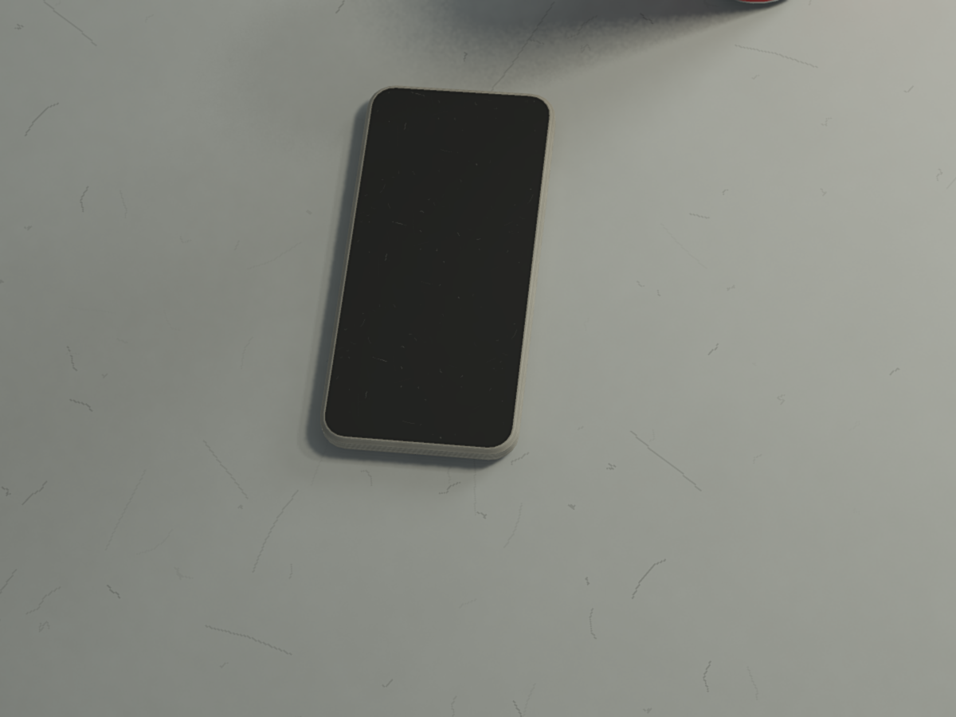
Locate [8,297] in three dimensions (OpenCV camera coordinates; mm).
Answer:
(-175, -23, 940)

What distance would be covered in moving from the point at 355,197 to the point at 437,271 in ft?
0.146

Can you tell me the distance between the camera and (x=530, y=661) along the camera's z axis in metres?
0.866

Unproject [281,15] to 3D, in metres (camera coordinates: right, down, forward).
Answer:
(-0.077, -0.134, 0.984)

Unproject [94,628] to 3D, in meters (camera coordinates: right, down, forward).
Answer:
(-0.134, 0.094, 0.883)

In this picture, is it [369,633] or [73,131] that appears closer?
[369,633]

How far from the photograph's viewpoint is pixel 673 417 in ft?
2.953

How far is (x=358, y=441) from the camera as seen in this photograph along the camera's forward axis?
0.897 metres

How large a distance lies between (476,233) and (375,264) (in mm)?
39

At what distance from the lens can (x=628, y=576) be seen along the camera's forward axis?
34.49 inches

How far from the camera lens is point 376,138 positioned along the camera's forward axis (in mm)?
948

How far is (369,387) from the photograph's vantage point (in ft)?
2.968

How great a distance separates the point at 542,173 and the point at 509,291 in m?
0.050

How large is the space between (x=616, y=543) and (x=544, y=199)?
0.136 m

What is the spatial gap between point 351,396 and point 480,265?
0.225 feet

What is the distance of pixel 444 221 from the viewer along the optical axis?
93.1 centimetres

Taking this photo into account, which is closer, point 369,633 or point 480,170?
point 369,633

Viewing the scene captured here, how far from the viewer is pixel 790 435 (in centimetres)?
89.4

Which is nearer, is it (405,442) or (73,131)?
(405,442)

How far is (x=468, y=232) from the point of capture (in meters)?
0.928

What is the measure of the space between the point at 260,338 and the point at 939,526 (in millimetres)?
254
